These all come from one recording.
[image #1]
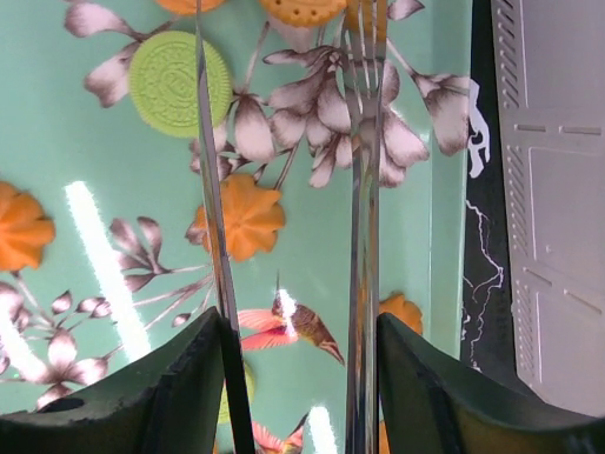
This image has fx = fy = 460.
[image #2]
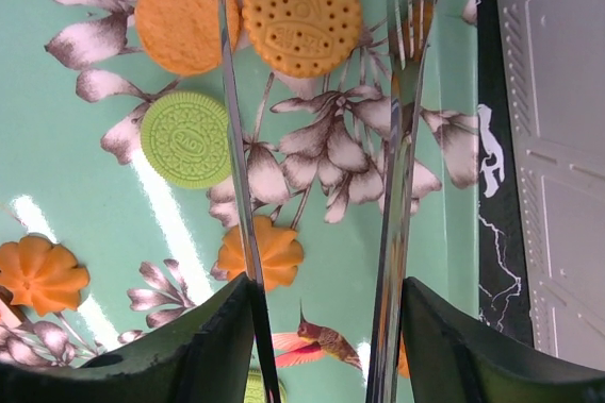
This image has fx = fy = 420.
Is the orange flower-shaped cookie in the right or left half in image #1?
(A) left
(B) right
A
